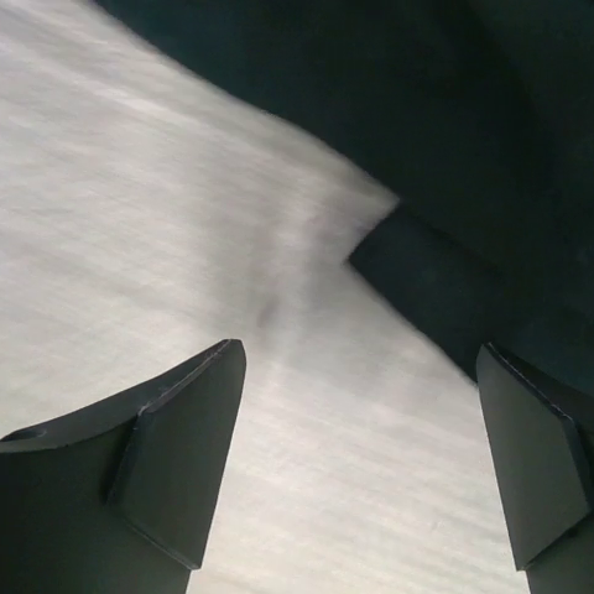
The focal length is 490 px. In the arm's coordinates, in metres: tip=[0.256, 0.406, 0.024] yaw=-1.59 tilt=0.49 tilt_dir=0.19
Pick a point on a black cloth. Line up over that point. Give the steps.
Black cloth: pixel (564, 145)
Where the gripper would land: (360, 344)
Error right in the picture: about 0.053 m
Error up in the picture: about 0.063 m
Picture right, in the arm's axes = (cos(yaw), sin(yaw)) = (cos(-1.59), sin(-1.59)) = (-0.019, -1.000)
Picture up, in the arm's axes = (-sin(yaw), cos(yaw)) = (1.000, -0.019)
Move = error right * picture right + error up * picture up = 0.053 * (-0.019, -1.000) + 0.063 * (1.000, -0.019) = (0.062, -0.054) m
Goal = tip + move = (0.256, 0.406) + (0.062, -0.054) = (0.318, 0.352) m
Distance to move = sqrt(0.062^2 + (-0.054)^2) = 0.082 m
Already lined up (within 0.02 m)? 0.082 >= 0.02, so no
